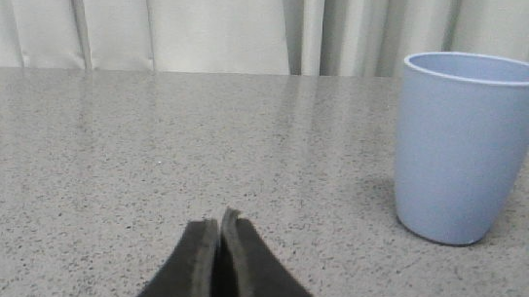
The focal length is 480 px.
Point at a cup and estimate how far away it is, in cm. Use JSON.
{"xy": [463, 122], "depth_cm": 25.5}
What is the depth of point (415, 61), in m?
0.300
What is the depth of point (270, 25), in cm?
65.7
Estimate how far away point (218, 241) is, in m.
0.110
